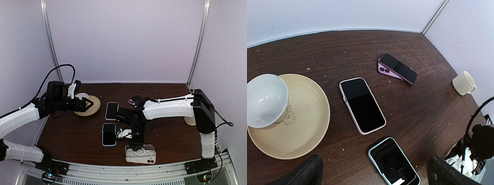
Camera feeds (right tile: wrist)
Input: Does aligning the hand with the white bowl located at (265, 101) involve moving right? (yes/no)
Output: No.
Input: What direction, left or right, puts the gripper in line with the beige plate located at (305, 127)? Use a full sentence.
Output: With the gripper as reference, the beige plate located at (305, 127) sits to the left.
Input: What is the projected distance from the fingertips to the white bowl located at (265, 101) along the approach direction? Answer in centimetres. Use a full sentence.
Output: For the fingertips to be even with the white bowl located at (265, 101), the arm must advance 13.1 cm.
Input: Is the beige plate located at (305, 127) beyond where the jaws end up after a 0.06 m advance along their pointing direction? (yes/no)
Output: Yes.
